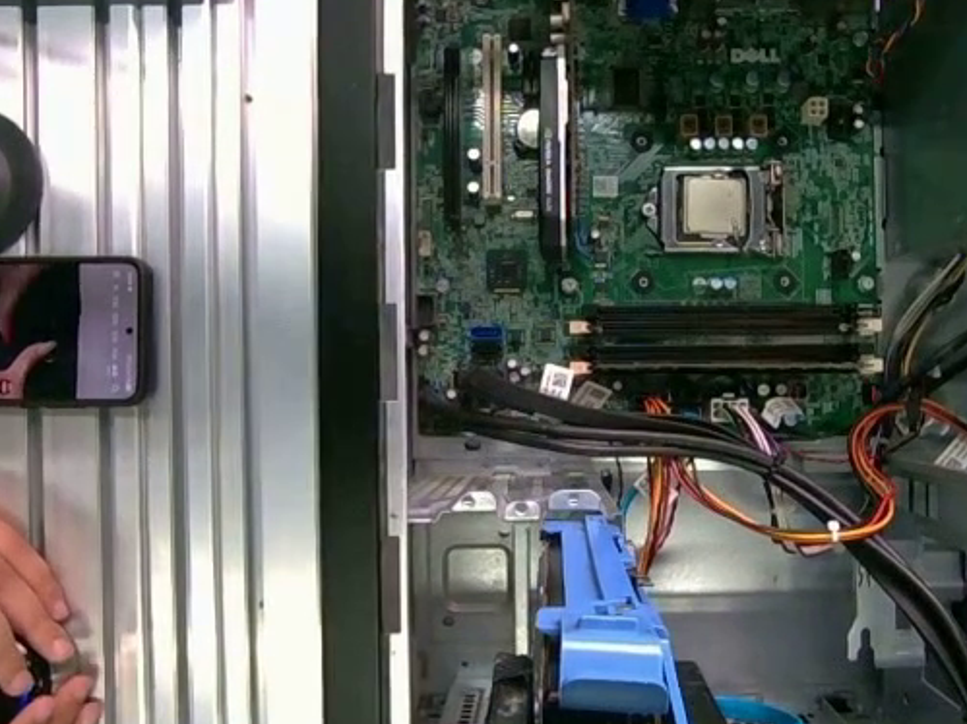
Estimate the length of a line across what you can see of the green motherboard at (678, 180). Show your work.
True size ≈ 24.2 cm
Edge pixels: (415, 187), (872, 176)
Apparent size = √((872 − 415)² + (187 − 176)²) = 457 px
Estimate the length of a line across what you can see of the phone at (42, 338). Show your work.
True size ≈ 7.8 cm
Edge pixels: (42, 258), (42, 405)
Apparent size = 405 − 258 = 147 px
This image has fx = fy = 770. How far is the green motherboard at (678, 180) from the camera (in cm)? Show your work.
Depth = focal length × true size ÷ apparent size = 770 × 24.2 ÷ 457 = 40.8 cm
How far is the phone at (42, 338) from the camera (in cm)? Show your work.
Depth = focal length × true size ÷ apparent size = 770 × 7.8 ÷ 147 = 40.9 cm
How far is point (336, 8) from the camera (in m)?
0.246
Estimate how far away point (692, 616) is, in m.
0.415
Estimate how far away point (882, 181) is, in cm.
41.1
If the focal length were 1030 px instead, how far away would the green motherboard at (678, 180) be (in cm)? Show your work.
Depth = focal length × true size ÷ apparent size = 1030 × 24.2 ÷ 457 = 54.5 cm
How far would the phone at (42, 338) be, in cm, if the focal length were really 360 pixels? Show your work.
Depth = focal length × true size ÷ apparent size = 360 × 7.8 ÷ 147 = 19.1 cm
